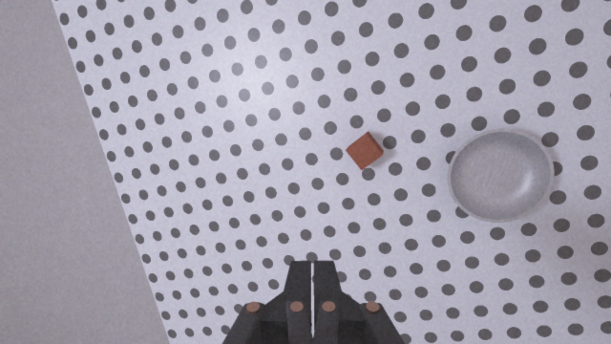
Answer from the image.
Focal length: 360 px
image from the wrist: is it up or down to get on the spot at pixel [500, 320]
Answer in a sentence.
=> Go down.
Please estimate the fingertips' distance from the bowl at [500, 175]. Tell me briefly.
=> My estimate: 27.3 cm.
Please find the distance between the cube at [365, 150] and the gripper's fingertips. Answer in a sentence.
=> That's about 21.7 cm.
